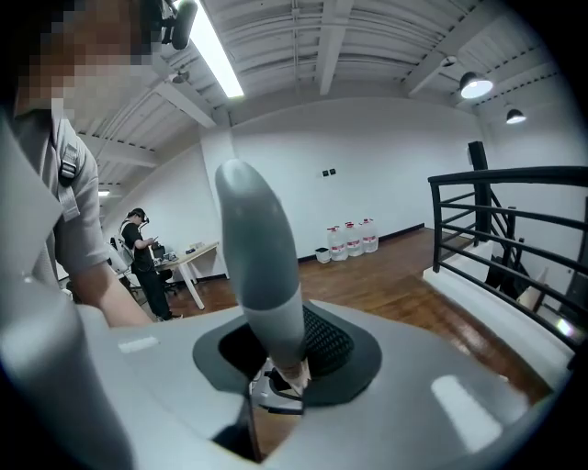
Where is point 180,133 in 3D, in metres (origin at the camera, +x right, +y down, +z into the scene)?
(-2.218, -1.974, 2.007)

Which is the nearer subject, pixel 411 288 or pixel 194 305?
pixel 411 288

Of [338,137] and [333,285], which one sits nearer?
[333,285]

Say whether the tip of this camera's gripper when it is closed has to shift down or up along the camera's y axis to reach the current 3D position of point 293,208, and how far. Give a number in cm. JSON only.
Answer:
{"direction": "up", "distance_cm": 42.0}

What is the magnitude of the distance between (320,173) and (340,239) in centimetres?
109.1

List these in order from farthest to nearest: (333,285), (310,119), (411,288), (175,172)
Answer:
(175,172)
(310,119)
(333,285)
(411,288)

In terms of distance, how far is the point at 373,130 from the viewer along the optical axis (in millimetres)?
1853

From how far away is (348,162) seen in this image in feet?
6.67

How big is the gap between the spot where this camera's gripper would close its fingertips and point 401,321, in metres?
1.25

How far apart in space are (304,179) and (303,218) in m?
0.63

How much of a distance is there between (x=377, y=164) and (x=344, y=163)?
0.60m

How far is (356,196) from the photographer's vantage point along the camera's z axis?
2.14 metres

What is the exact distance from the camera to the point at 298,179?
7.072ft

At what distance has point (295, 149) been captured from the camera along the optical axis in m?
2.05

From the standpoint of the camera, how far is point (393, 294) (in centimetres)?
107.2

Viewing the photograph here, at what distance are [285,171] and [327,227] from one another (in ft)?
3.79

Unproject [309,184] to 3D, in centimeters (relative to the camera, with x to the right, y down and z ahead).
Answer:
(30.1, -76.1, 216.0)

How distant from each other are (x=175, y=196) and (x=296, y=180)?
7.882ft

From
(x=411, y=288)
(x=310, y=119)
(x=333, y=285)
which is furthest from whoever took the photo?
(x=310, y=119)

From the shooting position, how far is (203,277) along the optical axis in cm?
256.6

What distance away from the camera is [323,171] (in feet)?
6.88

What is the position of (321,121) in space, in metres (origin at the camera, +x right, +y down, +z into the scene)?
(0.501, -1.794, 1.898)

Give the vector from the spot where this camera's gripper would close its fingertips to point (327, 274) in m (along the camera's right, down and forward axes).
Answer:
(0.520, 0.542, 1.735)

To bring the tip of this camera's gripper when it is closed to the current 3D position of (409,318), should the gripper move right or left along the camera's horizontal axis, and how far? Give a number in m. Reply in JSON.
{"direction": "right", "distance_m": 0.919}

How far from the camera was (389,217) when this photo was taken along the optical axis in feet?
7.12

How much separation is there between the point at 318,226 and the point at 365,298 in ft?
4.47

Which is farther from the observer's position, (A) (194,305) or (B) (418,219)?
(B) (418,219)
